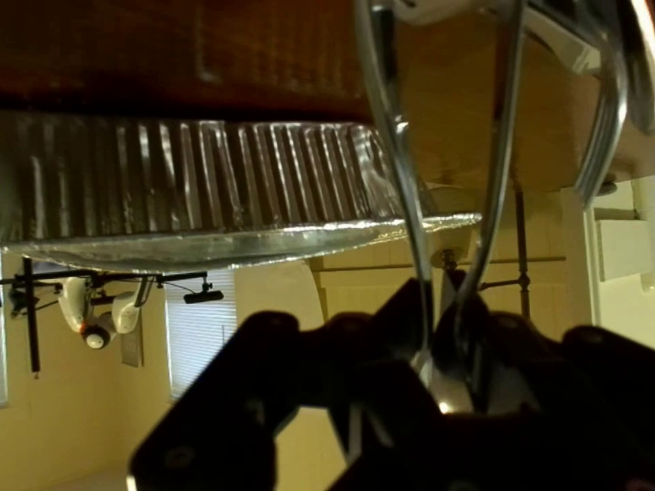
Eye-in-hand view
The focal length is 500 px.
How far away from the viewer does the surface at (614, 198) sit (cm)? 74.0 centimetres
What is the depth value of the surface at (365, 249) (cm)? 207.4 centimetres
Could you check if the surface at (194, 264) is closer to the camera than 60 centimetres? yes
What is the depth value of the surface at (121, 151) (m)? 0.228 metres
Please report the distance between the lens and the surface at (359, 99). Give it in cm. 26.1 centimetres
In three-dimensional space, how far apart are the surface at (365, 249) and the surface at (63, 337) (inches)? 115.7 inches
